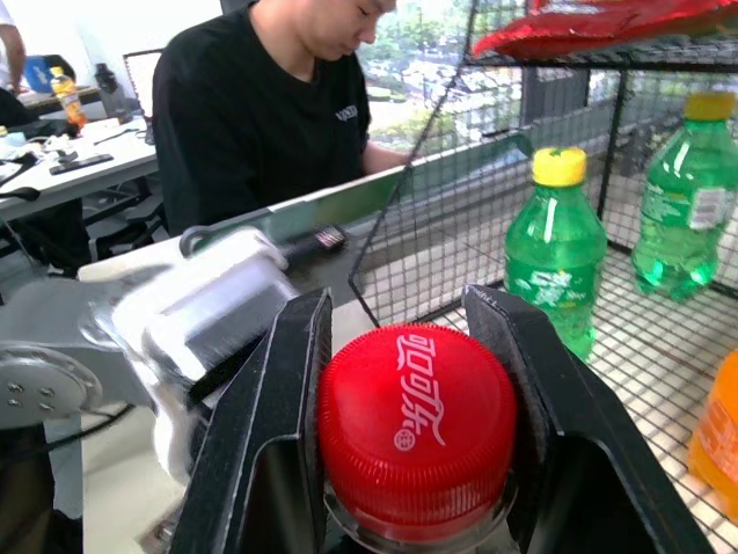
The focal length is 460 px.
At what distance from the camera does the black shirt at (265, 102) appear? 0.729 meters
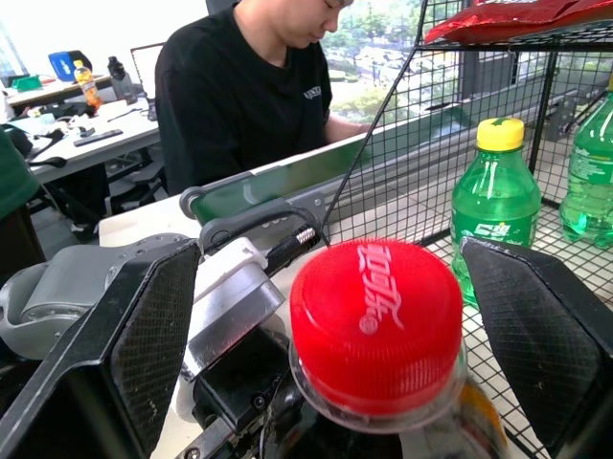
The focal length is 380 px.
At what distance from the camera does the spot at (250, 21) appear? 0.712 meters
